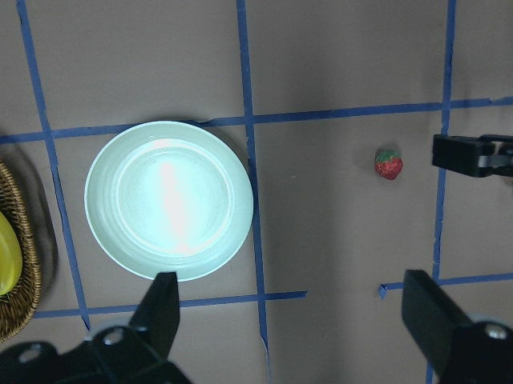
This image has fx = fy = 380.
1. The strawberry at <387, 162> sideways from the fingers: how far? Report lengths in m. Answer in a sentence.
The off-center distance of the strawberry at <387, 162> from the gripper centerline is 0.128 m to the right.
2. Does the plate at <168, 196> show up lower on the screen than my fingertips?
No.
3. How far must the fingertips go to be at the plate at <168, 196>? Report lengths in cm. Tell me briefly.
The plate at <168, 196> sits 32.6 cm from the gripper's fingertips.
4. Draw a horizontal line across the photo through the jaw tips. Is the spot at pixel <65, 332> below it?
Yes.
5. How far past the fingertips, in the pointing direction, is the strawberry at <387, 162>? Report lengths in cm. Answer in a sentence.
Projected onto the approach axis, the distance from the fingertips to the strawberry at <387, 162> comes to 29.1 cm.
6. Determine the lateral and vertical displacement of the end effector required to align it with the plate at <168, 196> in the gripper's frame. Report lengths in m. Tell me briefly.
Shift 0.133 m to the left and 0.030 m down.
